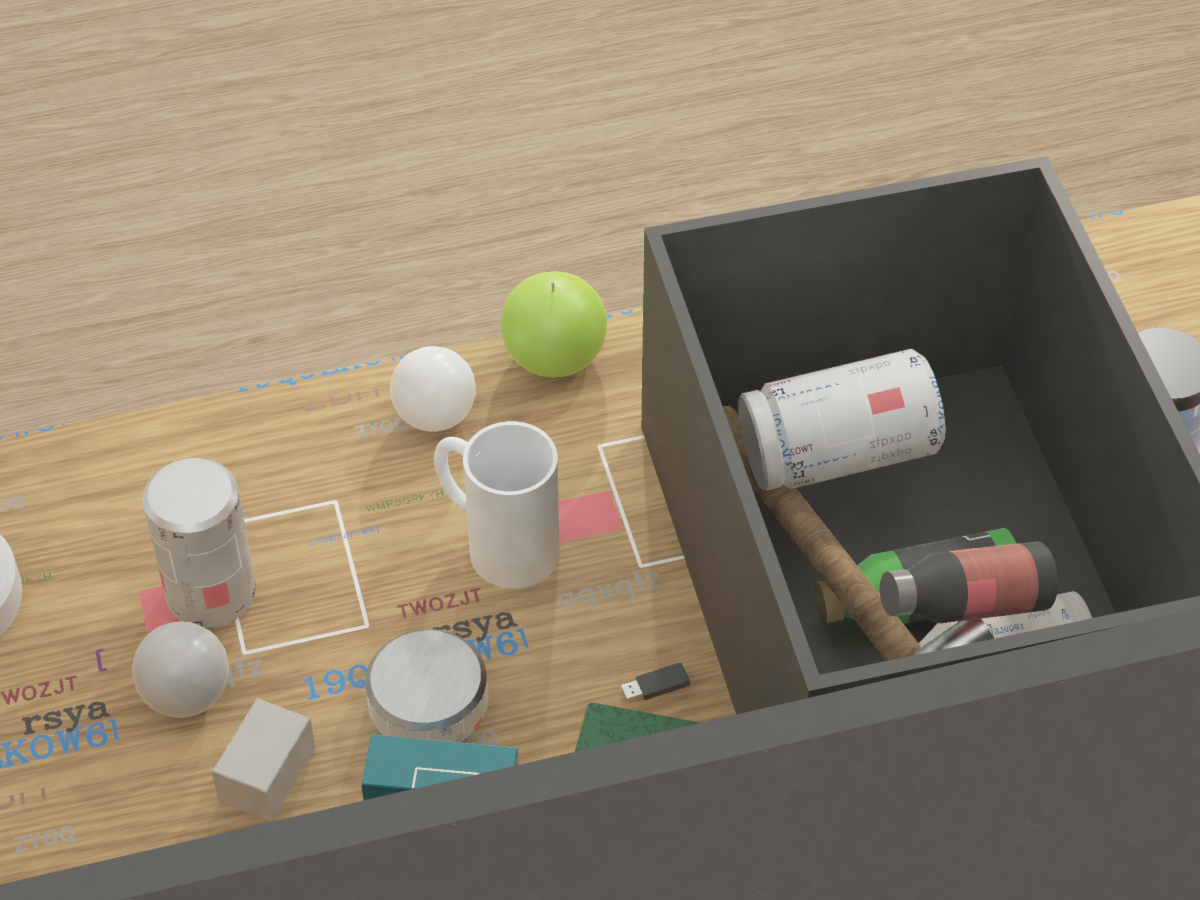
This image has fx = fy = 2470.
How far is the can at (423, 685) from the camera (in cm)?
172.1
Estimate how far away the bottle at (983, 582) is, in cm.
167.9
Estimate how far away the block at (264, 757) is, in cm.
166.2
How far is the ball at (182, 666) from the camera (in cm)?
167.2
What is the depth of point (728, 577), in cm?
167.2
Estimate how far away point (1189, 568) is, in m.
1.634
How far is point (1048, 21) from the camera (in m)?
3.190
